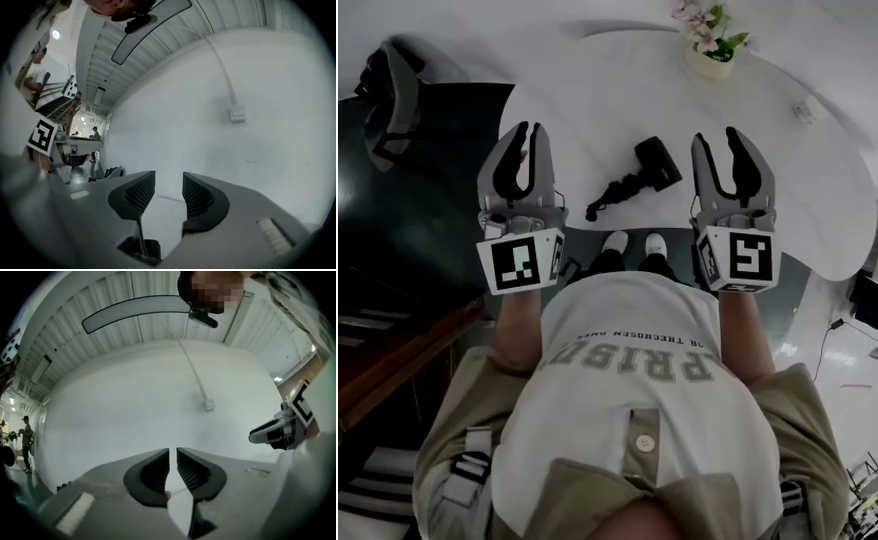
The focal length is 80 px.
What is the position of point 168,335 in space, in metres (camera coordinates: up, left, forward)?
(1.163, 0.009, 1.027)

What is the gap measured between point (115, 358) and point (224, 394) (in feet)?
4.819

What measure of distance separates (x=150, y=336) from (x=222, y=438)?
162.9 cm

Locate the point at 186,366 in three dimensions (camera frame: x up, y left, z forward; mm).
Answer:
(453, -194, 818)

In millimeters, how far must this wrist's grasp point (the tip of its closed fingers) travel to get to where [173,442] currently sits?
478

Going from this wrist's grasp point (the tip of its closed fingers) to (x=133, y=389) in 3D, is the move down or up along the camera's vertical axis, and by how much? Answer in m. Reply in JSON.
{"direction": "up", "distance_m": 0.218}

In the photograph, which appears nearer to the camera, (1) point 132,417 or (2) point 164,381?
(1) point 132,417

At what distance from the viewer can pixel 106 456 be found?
481mm

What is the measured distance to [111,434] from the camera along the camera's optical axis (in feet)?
1.809

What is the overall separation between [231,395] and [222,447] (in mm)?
521

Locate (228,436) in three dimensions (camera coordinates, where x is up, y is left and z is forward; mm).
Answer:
(-251, -494, 545)

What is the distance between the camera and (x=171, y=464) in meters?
0.481

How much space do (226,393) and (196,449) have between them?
619 mm

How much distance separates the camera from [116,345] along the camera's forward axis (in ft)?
3.233

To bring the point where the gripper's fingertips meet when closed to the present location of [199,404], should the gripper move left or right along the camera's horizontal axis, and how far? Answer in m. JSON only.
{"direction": "right", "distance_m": 0.252}

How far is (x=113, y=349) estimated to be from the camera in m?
1.015

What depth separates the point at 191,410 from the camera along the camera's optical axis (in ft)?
2.067

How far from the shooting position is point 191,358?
2.870 ft

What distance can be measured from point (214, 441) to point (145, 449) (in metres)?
0.529

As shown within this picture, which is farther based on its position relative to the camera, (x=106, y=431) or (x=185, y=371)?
(x=185, y=371)

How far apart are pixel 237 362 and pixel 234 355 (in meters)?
0.191

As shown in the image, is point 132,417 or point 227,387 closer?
point 132,417

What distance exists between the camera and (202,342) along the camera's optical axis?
1070mm

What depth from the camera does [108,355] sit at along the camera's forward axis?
95.7 centimetres

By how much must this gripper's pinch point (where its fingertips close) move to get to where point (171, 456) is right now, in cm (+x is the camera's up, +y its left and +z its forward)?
(-30.0, -0.7, 39.2)
